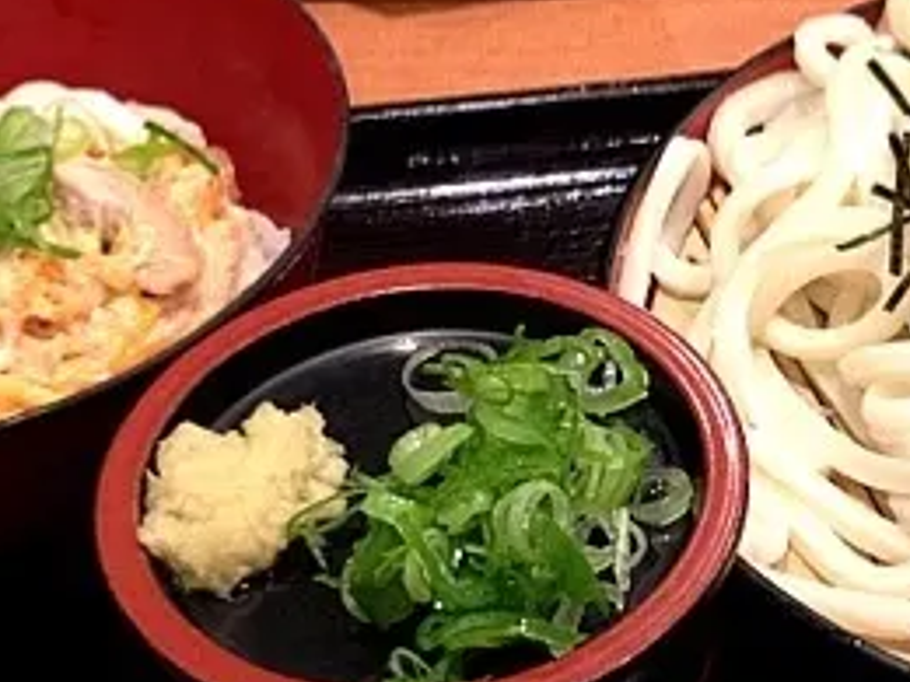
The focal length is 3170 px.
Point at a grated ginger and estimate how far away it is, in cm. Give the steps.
Position in the image: (236, 494)
Edge pixels: (155, 557), (323, 424)
Apparent span = √((323 − 155)² + (557 − 424)²) = 214 px
Actual span ≈ 3.4 cm
Depth = focal length × actual span ÷ apparent span = 3170 × 3.4 ÷ 214 = 50.4 cm
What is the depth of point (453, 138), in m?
0.67
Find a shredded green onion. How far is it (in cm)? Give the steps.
Position in the image: (502, 508)
Edge pixels: (372, 627), (642, 368)
Apparent span = √((642 − 372)² + (627 − 368)²) = 374 px
Actual span ≈ 5.8 cm
Depth = focal length × actual span ÷ apparent span = 3170 × 5.8 ÷ 374 = 49.2 cm
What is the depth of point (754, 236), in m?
0.63
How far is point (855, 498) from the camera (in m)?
0.59
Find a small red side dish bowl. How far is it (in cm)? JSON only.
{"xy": [327, 662], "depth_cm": 49.0}
